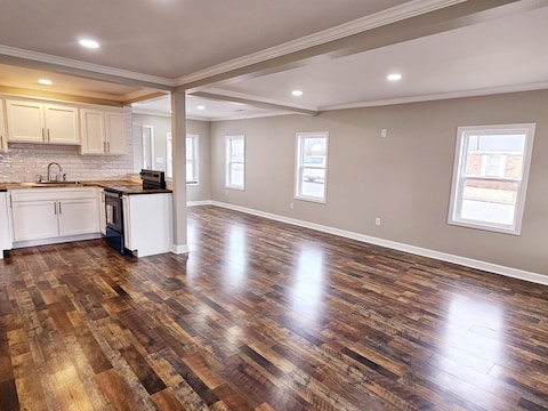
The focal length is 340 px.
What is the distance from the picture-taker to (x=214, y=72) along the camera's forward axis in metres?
3.91

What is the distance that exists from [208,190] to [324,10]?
25.7 ft

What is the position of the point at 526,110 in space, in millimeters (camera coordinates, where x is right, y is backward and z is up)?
(3134, -3891, 1180)

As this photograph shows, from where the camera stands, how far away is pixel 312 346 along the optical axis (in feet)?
8.49

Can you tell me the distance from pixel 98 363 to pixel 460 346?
2.69 m

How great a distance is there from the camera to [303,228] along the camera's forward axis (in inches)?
271

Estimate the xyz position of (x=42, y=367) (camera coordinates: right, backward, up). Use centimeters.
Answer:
(-152, -237, -107)

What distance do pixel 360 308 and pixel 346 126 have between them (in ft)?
12.5

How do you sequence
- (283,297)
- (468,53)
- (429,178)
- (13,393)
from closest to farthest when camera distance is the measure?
1. (13,393)
2. (468,53)
3. (283,297)
4. (429,178)

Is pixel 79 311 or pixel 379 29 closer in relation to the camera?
pixel 379 29

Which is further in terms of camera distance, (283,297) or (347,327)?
(283,297)

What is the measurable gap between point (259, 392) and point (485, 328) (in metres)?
2.13

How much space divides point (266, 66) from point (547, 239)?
12.7ft

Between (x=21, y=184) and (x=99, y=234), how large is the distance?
4.19ft

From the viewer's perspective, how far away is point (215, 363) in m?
2.39

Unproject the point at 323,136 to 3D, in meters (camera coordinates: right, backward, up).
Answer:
(1.00, -6.56, 1.36)

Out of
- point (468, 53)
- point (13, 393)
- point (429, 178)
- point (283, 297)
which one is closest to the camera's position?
point (13, 393)

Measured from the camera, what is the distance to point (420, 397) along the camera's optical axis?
2016 millimetres

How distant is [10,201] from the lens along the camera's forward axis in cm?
487

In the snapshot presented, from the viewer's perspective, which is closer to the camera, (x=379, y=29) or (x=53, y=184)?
(x=379, y=29)

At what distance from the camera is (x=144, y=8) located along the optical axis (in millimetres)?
2376

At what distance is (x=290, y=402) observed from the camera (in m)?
2.00

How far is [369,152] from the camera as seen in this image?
5.73m
